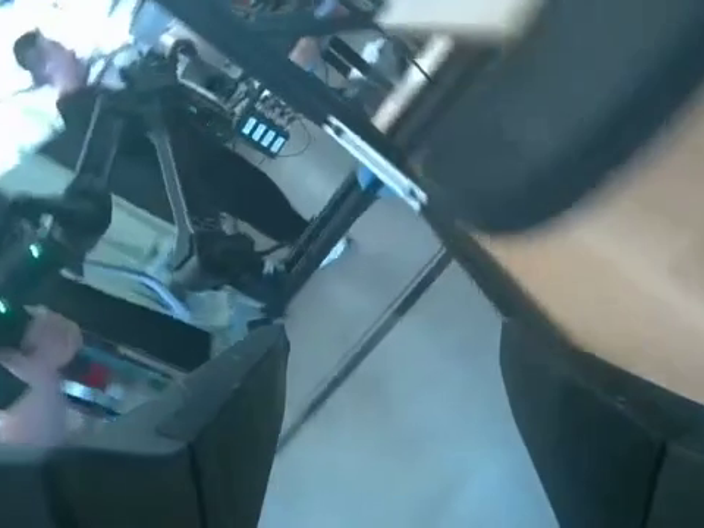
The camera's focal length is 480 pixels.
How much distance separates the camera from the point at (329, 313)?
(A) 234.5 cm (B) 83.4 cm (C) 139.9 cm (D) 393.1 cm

A

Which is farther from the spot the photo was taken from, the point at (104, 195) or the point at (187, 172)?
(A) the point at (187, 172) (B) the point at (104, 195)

A

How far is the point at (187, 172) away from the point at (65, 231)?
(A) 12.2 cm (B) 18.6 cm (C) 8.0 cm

B

